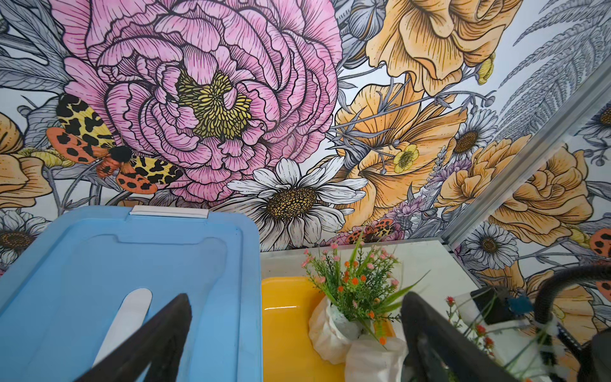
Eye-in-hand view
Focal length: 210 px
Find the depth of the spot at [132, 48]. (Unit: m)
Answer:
About 0.241 m
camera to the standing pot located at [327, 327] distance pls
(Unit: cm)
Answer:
About 34.6 cm
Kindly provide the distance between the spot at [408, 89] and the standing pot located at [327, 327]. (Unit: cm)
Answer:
About 39.0 cm
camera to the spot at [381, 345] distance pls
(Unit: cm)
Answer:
About 30.4 cm
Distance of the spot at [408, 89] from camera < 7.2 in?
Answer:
No
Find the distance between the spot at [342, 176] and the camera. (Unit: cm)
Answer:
About 43.9 cm
